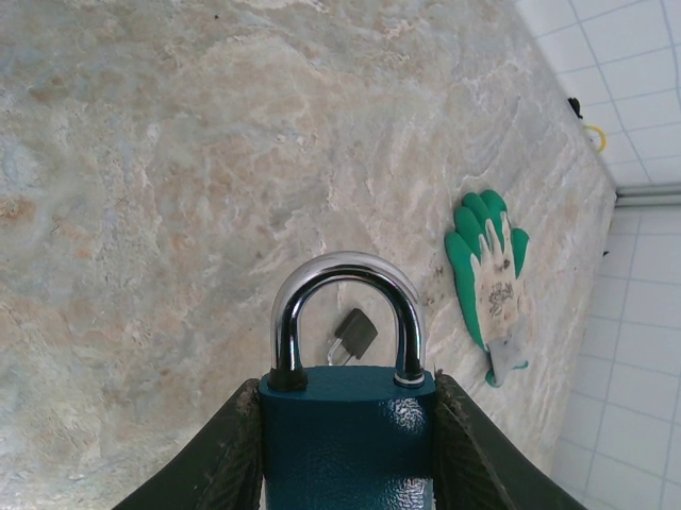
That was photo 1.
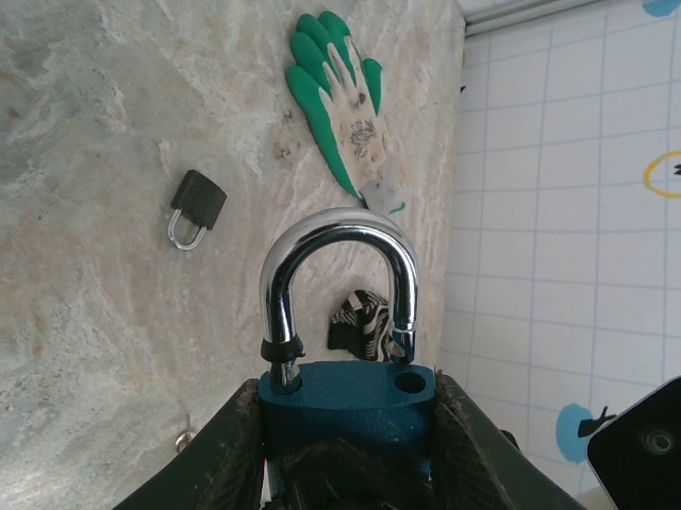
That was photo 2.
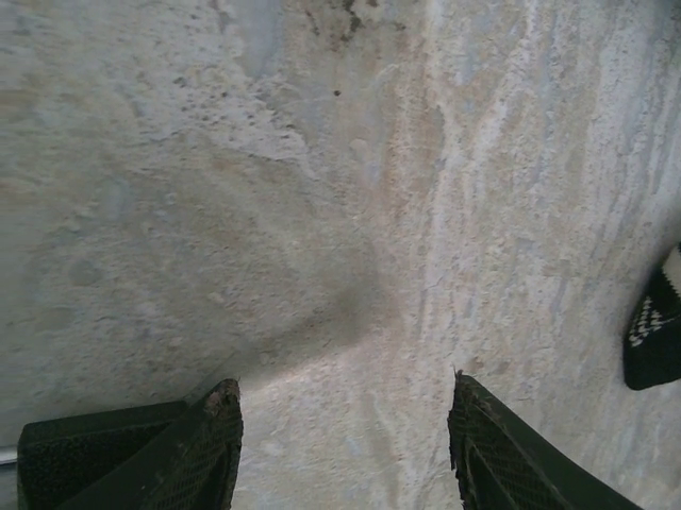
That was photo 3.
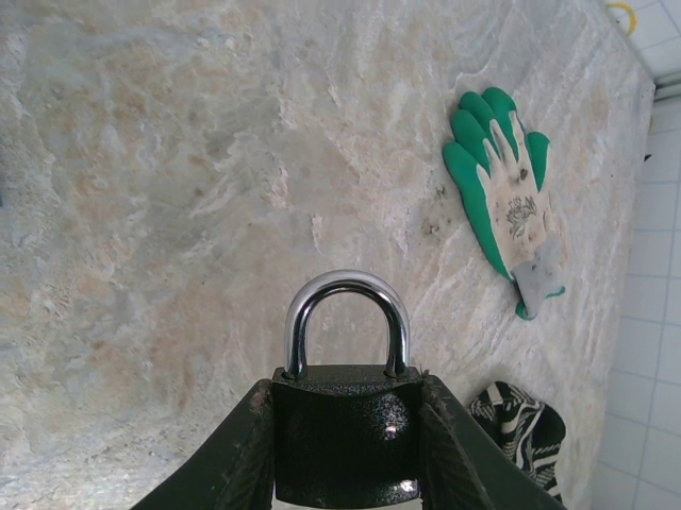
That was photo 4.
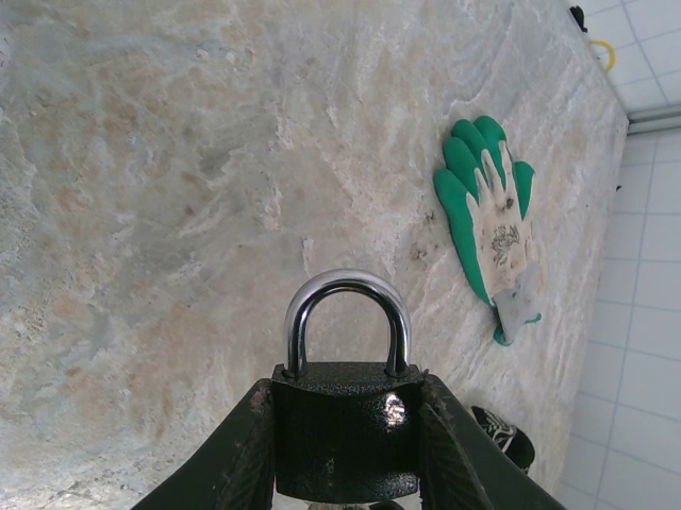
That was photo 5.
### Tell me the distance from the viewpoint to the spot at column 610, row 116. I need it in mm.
581

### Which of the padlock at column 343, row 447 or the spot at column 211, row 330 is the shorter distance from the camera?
padlock at column 343, row 447

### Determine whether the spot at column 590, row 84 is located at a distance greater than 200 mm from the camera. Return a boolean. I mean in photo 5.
True

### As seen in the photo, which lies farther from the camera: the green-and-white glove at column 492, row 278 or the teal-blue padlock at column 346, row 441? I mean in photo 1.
green-and-white glove

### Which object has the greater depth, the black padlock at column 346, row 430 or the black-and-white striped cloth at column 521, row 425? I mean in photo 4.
black-and-white striped cloth

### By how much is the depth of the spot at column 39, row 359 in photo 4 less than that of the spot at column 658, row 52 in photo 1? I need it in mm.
310

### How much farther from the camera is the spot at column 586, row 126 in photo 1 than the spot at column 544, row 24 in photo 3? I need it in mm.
537

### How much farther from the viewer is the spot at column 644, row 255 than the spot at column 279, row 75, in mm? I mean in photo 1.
425

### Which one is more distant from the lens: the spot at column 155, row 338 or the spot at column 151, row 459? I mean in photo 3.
spot at column 155, row 338

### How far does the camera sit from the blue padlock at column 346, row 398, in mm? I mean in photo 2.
82

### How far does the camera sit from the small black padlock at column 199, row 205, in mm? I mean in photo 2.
274

